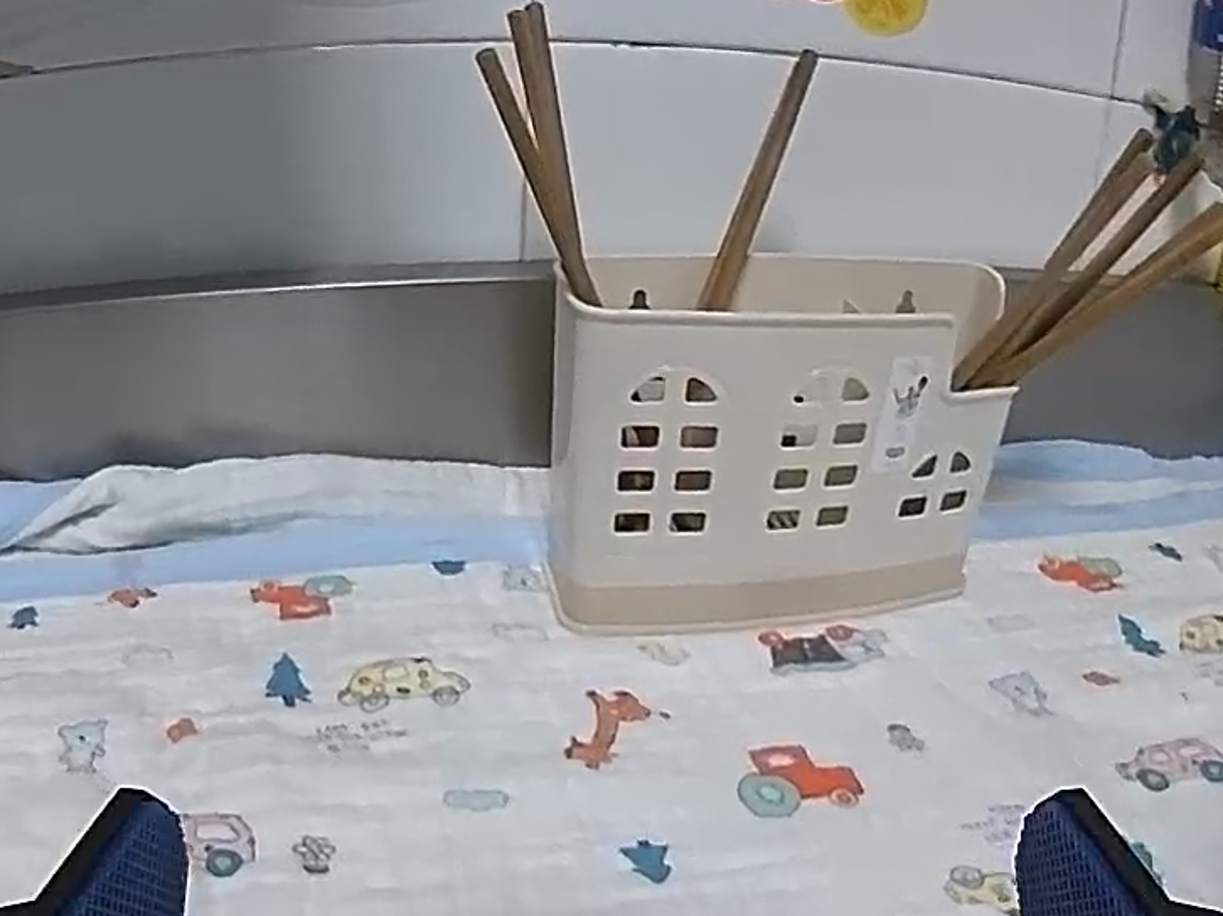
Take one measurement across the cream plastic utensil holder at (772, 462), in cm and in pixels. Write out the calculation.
Real span ≈ 15.7 cm
Edges: (781, 256), (781, 625)
Apparent span = 625 - 256 = 369 px
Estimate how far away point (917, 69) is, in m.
0.485
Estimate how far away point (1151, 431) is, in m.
0.606
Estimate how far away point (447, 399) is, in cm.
49.0
